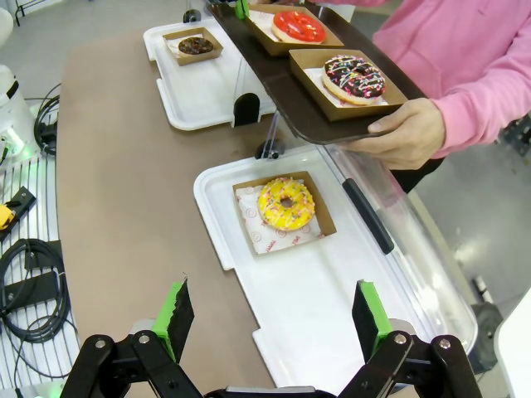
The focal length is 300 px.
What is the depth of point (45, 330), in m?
0.458
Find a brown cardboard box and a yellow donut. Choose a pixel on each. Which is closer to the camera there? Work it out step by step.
Brown cardboard box: pixel (277, 49), depth ≈ 40.5 cm
Yellow donut: pixel (292, 217), depth ≈ 48.3 cm
Depths: 40.5 < 48.3
Answer: brown cardboard box
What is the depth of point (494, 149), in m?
2.320
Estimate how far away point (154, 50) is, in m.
0.680
